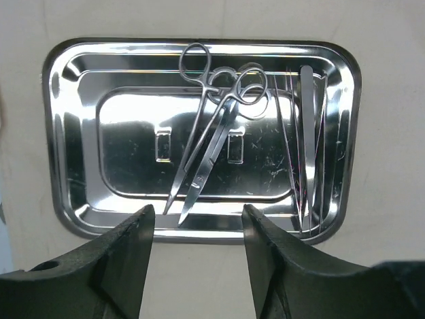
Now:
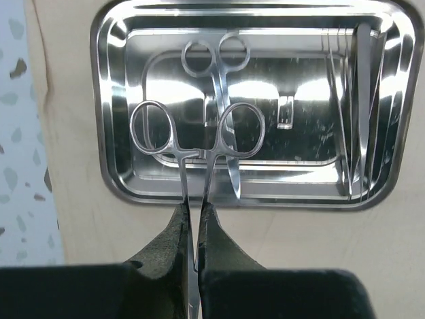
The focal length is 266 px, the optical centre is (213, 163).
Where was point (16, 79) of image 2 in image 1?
out of view
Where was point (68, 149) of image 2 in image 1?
[22, 182]
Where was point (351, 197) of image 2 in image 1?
[301, 231]
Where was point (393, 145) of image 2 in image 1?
[341, 180]
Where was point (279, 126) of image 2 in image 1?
[229, 161]
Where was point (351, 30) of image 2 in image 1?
[296, 73]
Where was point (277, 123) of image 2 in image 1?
[227, 158]
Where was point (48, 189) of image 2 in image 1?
[2, 222]
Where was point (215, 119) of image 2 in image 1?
[167, 155]
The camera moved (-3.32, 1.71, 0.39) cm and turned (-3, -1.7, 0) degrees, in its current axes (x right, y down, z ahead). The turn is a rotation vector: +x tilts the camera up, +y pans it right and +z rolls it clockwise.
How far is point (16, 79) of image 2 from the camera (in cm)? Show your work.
In image 1: out of view, so can't triangulate
Depth ≈ 22.3 cm
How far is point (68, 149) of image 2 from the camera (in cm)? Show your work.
In image 1: (22, 182)
Lens distortion: small
Without the rotation = (22, 182) rotated by (3, 1.7, 0) degrees = (34, 168)
Shift in x = 34 - 68 = -34 px
Pixels from centre = 34 - 213 = -179 px
Depth = (focal length * move right - pixels from centre * move ahead) / shift = (266 * (-3.32) - (-179) * 0.39) / (-34) = (-883.12 - (-69.81)) / (-34) = -813.31 / (-34) = 23.9 cm
